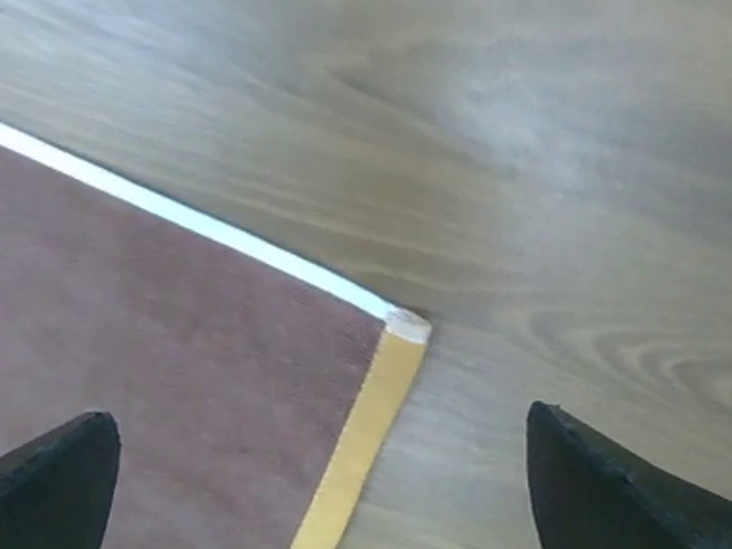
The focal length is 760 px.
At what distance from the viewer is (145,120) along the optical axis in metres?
0.241

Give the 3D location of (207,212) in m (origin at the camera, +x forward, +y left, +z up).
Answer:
(0.246, 0.051, 0.020)

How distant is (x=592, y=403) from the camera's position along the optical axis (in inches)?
9.99

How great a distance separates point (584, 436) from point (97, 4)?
0.638 ft

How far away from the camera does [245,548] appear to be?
27.1 centimetres

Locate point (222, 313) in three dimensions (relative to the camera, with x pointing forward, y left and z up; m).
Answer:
(0.253, 0.048, -0.013)

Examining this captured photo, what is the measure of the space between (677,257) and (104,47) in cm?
19.0

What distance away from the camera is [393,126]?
23.8 cm

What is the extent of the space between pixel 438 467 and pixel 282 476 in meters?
0.055

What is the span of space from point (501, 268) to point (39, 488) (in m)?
0.168

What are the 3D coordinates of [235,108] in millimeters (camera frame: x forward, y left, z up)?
(239, 40, 51)

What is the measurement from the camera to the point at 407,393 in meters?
0.256

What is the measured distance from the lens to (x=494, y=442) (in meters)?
0.258

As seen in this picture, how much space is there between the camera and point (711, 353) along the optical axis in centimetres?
24.8

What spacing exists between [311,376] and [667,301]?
0.389 ft

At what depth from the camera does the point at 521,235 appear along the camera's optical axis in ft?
0.799

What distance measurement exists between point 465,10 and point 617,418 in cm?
14.0

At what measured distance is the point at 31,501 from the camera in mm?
106
